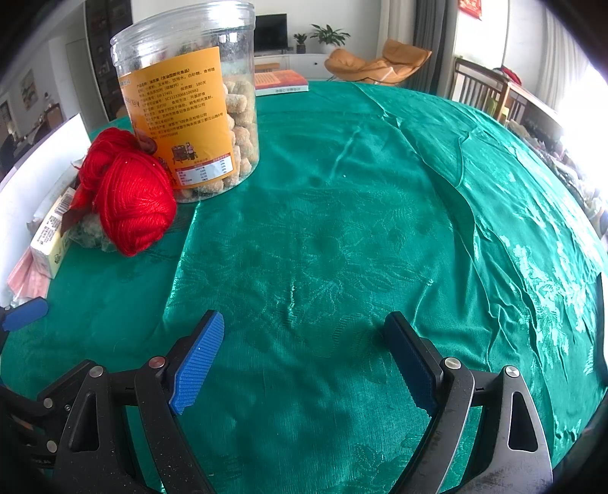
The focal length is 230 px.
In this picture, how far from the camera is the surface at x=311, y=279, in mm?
It's about 135 millimetres away.
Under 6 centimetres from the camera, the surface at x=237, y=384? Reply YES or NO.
NO
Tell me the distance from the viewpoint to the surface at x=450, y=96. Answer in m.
1.551 metres.
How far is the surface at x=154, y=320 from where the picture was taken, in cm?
Roughly 11.8 centimetres from the viewpoint.
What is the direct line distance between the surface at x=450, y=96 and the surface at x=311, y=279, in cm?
Approximately 253.1 centimetres.
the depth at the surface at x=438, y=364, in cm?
The camera is 6.8 centimetres from the surface at x=438, y=364.
